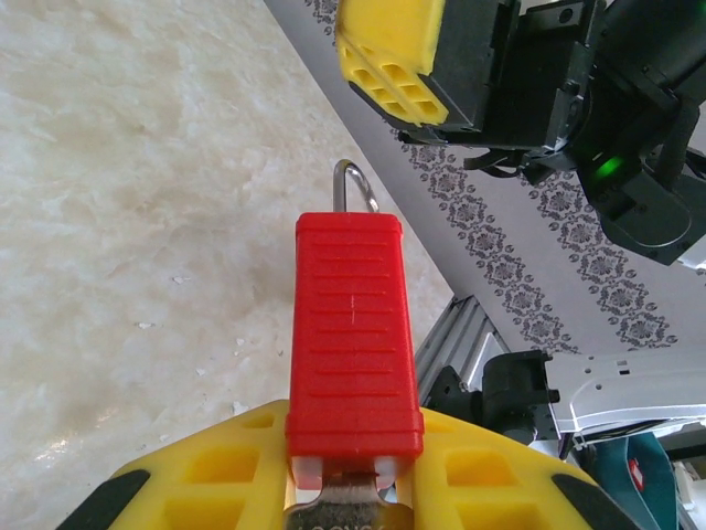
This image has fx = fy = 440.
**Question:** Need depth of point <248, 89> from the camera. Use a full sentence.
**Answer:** Relative to the camera, point <248, 89> sits at a depth of 55.7 centimeters.

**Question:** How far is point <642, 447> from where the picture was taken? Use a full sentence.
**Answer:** The photo places point <642, 447> at a depth of 80.1 centimeters.

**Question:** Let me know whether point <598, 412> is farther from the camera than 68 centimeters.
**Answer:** Nope

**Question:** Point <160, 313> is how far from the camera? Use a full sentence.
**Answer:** The distance from the camera to point <160, 313> is 33.2 centimeters.

